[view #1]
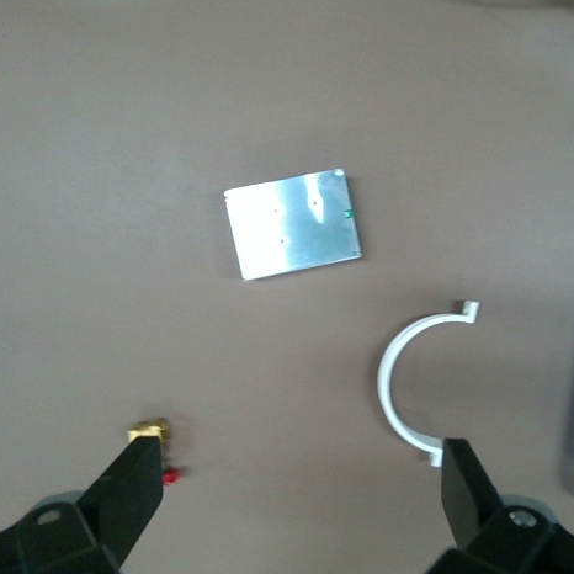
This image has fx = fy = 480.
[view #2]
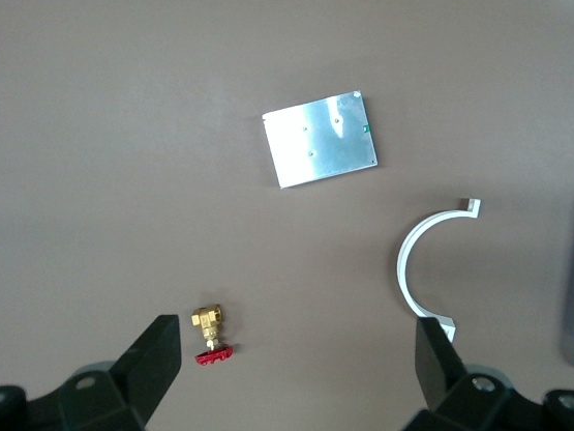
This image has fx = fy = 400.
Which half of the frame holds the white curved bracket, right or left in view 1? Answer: Right
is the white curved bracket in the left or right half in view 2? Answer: Right
